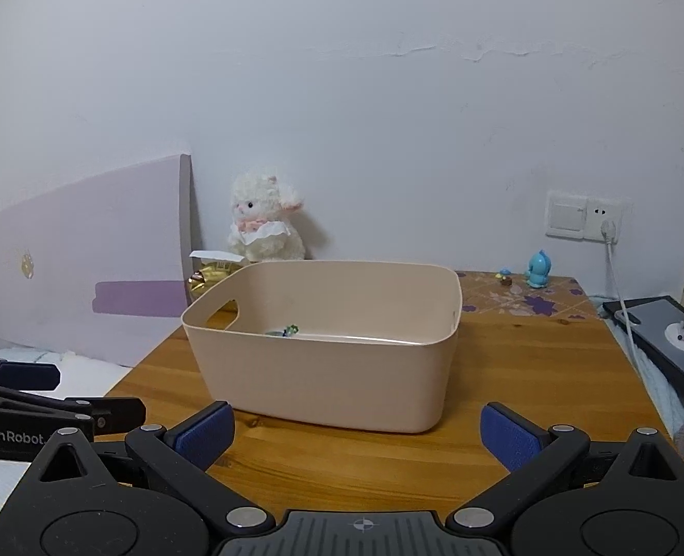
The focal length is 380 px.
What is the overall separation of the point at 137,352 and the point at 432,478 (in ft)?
3.06

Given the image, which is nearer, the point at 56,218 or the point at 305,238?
the point at 305,238

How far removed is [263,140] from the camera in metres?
0.81

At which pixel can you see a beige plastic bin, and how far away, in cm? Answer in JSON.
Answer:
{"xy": [324, 372], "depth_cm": 34.8}

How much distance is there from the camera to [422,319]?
516mm

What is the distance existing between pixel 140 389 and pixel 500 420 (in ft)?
1.69

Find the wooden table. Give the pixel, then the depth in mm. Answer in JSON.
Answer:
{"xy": [536, 367], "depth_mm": 459}

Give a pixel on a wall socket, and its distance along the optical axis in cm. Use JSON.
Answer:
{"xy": [585, 215], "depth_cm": 68.6}

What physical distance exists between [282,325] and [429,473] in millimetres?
332

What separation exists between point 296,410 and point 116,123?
94.6cm

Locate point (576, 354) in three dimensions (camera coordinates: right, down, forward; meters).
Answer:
(0.338, 0.103, 0.475)

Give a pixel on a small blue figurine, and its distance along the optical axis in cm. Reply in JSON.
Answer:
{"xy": [538, 269], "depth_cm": 67.9}

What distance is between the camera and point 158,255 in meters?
0.87

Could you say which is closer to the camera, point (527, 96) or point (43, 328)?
point (527, 96)

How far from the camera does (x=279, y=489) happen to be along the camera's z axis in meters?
0.32

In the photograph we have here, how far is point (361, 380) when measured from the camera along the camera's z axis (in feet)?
1.12

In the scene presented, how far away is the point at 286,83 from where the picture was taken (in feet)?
2.45

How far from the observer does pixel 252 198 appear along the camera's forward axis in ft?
2.45

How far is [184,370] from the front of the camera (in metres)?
0.53

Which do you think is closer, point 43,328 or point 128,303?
point 128,303

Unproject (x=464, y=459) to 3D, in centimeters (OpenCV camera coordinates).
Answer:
(11.9, 17.5, 33.3)
